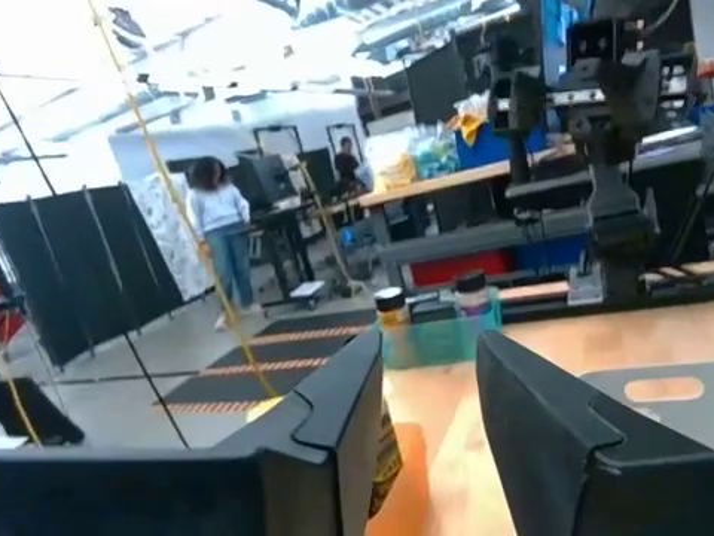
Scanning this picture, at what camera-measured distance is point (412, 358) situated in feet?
2.286

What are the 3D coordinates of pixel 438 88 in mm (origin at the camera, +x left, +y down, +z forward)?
(-481, -1054, 2816)

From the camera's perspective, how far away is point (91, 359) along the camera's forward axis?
4932 millimetres

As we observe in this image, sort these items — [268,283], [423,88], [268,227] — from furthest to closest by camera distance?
1. [268,283]
2. [268,227]
3. [423,88]

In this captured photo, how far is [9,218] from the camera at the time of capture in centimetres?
470.6

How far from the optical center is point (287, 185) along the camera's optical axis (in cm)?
464.2

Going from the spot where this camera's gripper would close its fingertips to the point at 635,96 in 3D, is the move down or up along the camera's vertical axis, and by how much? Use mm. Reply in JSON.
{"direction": "up", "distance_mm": 168}

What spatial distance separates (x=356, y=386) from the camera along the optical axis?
3.01 inches

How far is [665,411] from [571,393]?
390mm

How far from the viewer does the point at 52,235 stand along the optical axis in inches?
196.01

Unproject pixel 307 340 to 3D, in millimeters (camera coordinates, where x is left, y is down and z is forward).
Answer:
(371, 548, 3698)

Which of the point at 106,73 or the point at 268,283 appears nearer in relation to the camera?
the point at 268,283

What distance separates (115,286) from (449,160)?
173.09 inches

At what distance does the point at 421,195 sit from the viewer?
8.782ft

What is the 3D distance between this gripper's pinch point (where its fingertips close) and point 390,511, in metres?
0.286

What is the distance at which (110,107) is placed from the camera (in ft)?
18.443

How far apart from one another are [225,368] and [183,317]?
2.345 metres

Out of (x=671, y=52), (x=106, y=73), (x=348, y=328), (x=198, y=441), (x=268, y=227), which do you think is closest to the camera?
(x=671, y=52)

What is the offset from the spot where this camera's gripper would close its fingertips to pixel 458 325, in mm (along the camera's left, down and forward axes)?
(-125, 59, 551)

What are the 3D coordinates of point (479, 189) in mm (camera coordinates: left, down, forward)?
(-651, -412, 2513)

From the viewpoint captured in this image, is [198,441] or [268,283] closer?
[198,441]

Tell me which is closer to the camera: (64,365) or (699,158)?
(699,158)

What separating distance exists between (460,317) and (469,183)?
1.945m

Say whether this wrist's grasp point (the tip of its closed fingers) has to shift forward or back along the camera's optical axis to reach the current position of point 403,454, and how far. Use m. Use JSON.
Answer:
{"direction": "forward", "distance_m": 0.311}

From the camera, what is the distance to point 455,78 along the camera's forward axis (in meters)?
2.675

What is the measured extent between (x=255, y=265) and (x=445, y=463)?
472.3 centimetres

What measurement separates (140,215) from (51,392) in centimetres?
239.6
